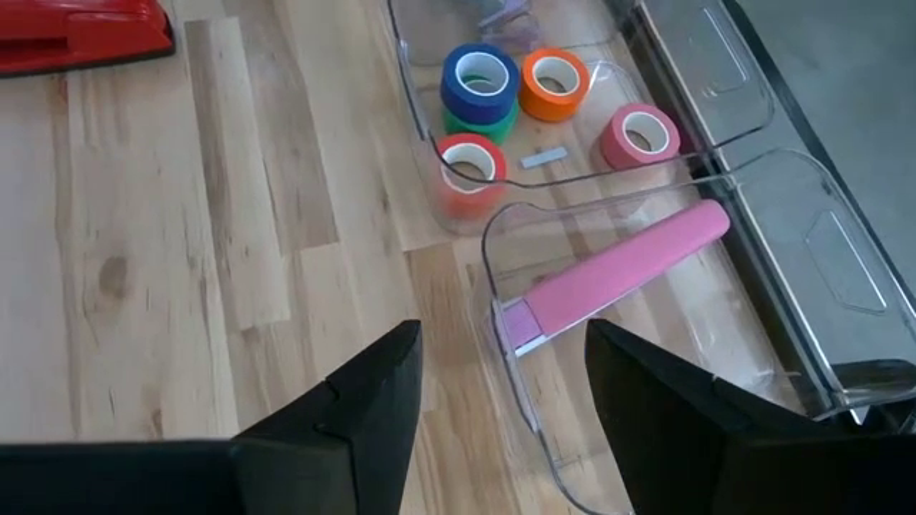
Working leftmost-first in the camera view, which should be grasped before the other, the red stapler or the green roll @ (494, 130)?
The red stapler.
When the gripper slides sideways to push the red stapler, which side of the gripper leads, left or right, from the camera's view?
Left.
If the image is covered over from the top downward, is the green roll @ (494, 130) hidden before the red stapler?
No.
Suppose the image is a map with north at the top. Is the red stapler north of the green roll @ (494, 130)?
Yes.
